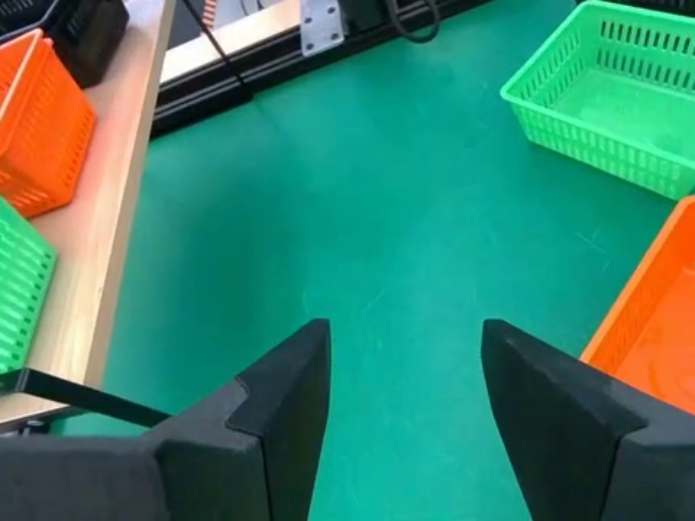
Prompt: Point (268, 185) — depth (centimetres)?
Response: 48.6 centimeters

Prompt: Could you estimate how far point (474, 384) is from the camera (centimetres)?
Response: 31.5 centimeters

Prompt: How far is point (13, 167) from where the picture was taken (centimetres)?
Response: 28.1 centimeters

Prompt: distance camera point (435, 498)
Answer in centimetres.
Response: 29.1 centimeters

Prompt: I want to know how far point (556, 473) is from the camera. Answer in centimetres.
Response: 7.2 centimeters

Prompt: Given point (407, 122) and point (658, 313), return the one farther from the camera.
Response: Point (407, 122)

